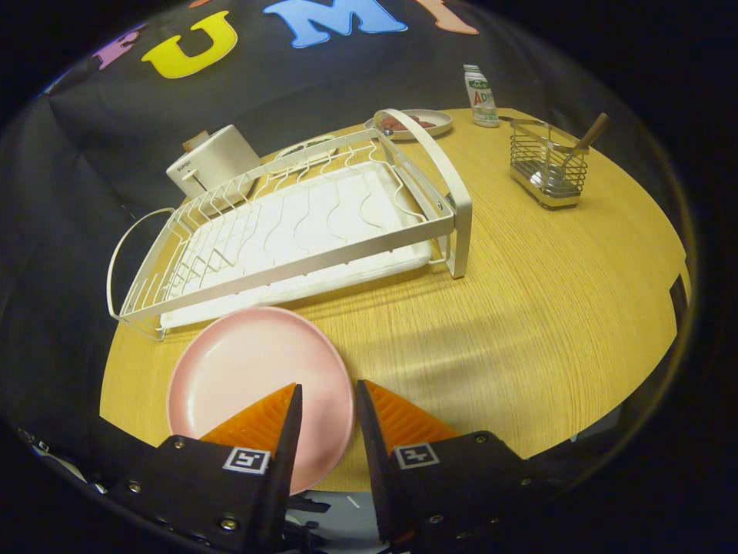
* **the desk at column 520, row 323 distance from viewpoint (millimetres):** 164
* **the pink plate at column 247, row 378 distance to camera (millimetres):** 192
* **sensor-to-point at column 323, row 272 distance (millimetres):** 238
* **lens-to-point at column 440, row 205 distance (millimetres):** 174
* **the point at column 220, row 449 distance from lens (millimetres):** 54
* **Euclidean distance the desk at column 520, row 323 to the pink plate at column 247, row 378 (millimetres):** 236
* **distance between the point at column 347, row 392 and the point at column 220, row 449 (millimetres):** 109
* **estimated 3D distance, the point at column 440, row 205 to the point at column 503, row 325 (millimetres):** 111
